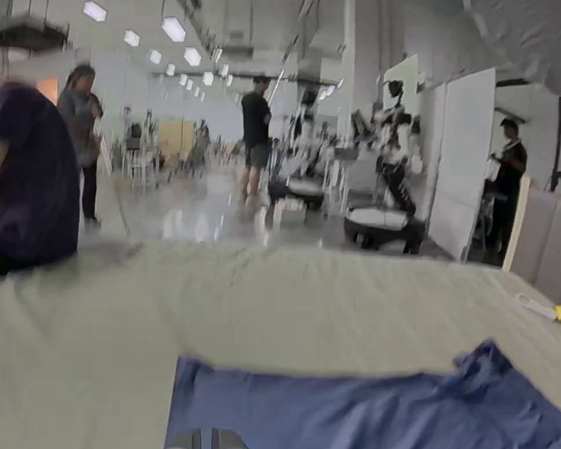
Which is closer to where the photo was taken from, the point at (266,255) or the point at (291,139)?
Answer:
The point at (266,255)
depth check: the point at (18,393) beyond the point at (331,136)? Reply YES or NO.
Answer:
NO
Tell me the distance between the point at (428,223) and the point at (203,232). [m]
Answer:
2.45 meters
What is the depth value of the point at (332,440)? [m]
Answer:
0.32 meters
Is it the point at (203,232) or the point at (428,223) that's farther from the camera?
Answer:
The point at (428,223)
